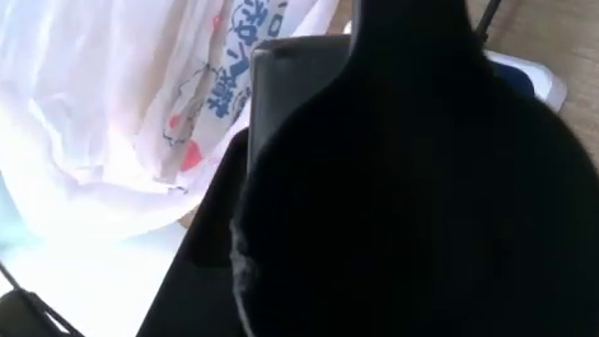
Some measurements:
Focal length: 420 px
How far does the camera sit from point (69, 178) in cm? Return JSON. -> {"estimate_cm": 29.7}
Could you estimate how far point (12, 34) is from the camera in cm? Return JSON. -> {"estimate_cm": 24.7}
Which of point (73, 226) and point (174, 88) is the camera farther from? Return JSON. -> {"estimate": "point (174, 88)"}
